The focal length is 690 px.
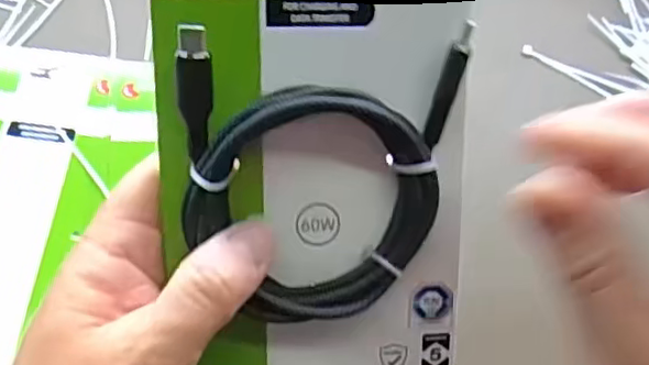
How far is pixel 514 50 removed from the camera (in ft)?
1.24

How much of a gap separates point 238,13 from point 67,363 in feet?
0.37

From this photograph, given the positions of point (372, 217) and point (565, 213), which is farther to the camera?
point (372, 217)

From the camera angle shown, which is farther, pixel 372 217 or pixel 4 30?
pixel 4 30

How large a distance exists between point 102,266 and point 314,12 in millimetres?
101

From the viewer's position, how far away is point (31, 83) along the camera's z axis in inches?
13.83

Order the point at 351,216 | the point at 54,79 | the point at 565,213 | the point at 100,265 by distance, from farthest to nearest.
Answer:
the point at 54,79 > the point at 351,216 > the point at 100,265 > the point at 565,213

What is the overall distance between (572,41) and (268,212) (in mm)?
236

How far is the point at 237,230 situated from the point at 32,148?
17.0cm

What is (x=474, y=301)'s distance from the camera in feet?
0.94

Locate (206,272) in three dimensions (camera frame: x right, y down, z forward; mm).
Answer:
(-34, 26, 199)

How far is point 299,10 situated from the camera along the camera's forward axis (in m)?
0.21

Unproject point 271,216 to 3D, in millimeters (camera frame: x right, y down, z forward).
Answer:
(-18, 11, 226)

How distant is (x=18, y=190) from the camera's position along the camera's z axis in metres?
0.32

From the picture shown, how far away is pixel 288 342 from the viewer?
0.24 metres

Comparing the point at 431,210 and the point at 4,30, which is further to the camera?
the point at 4,30

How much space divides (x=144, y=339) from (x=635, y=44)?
312 millimetres

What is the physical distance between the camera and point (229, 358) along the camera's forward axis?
0.23 m

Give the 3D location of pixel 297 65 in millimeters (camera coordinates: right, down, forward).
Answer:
(-8, -37, 216)

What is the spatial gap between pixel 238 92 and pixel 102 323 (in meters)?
0.08

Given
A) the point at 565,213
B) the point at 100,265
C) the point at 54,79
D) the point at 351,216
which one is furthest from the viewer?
the point at 54,79

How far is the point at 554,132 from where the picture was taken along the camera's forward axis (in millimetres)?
175

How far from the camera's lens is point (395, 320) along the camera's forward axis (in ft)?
0.79
